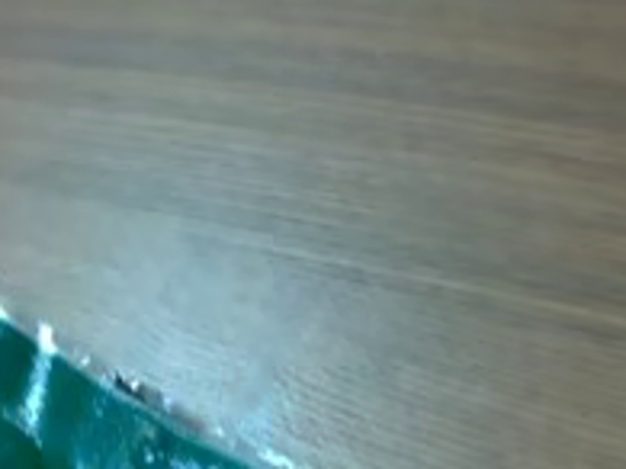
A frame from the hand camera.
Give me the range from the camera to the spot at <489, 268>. Its depth is about 23.0 cm.
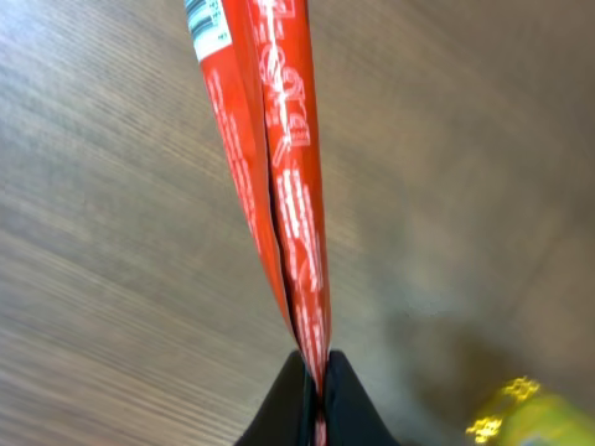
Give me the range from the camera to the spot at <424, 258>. Its depth is about 26.2 cm.
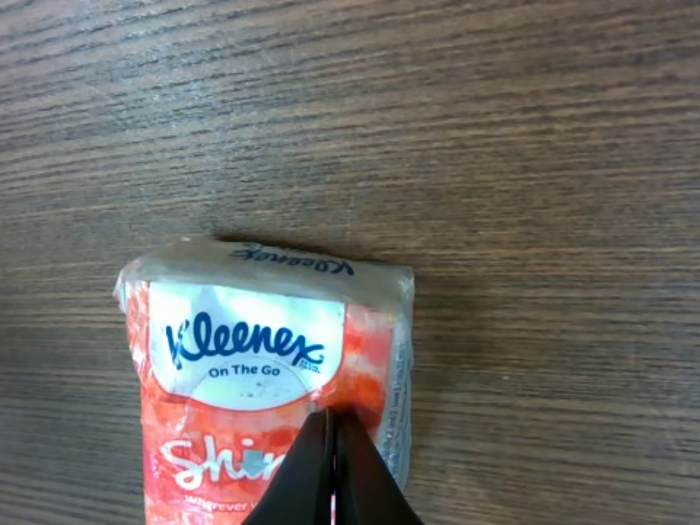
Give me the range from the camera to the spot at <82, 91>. Its depth is about 10.7 cm.
